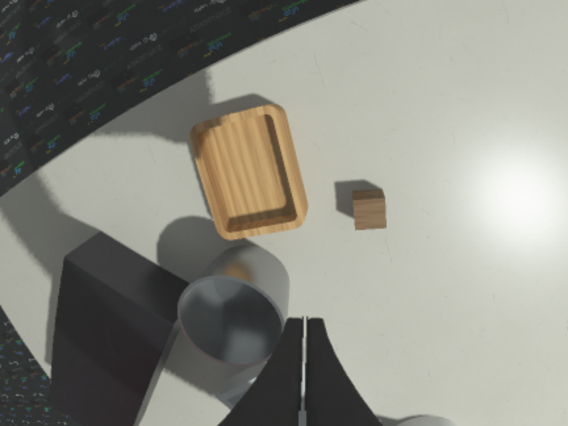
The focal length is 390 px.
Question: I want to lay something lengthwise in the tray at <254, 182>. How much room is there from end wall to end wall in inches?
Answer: 3.2

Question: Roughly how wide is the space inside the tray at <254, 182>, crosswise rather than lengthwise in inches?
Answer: 2.3

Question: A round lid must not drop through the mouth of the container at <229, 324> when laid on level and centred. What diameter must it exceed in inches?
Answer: 3.1

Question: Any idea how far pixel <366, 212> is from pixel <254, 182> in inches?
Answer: 3.5

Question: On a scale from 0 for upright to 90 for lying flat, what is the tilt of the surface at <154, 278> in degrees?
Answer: 0

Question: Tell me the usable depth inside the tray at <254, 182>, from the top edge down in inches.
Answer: 0.7

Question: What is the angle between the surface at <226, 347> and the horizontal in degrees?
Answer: 85

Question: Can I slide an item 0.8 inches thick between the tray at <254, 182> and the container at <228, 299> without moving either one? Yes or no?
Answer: no

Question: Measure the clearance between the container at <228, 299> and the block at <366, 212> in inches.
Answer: 2.8

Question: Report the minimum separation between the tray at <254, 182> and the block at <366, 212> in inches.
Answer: 1.4

